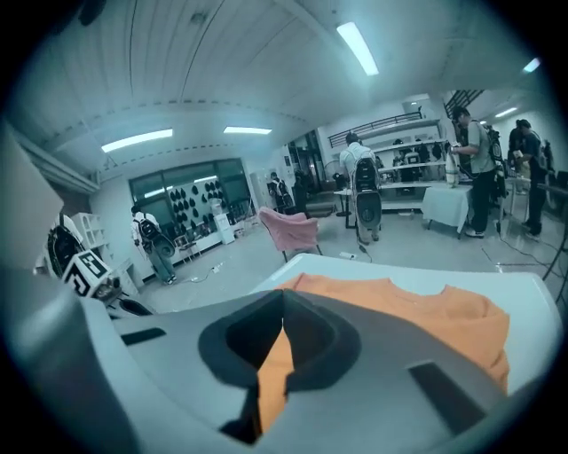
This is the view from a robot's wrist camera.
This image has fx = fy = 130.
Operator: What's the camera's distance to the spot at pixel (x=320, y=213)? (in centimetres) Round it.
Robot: It's about 374 centimetres away.
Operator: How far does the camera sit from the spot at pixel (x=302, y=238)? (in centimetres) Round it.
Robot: Around 168 centimetres.
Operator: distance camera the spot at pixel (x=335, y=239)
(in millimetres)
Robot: I'd estimate 2194 millimetres.
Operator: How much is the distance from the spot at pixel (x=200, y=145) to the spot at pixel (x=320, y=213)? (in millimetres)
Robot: 3930 millimetres or so.
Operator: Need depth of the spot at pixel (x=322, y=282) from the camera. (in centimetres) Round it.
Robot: 30 centimetres from the camera.
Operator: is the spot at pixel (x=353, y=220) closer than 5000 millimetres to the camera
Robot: yes
